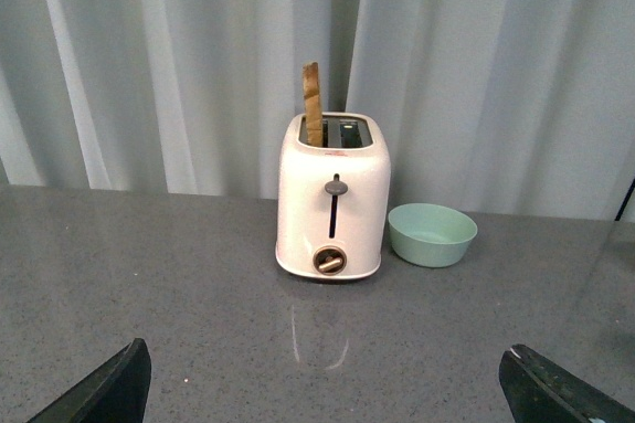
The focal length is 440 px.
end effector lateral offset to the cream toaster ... right: 0.04 metres
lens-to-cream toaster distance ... 0.46 metres
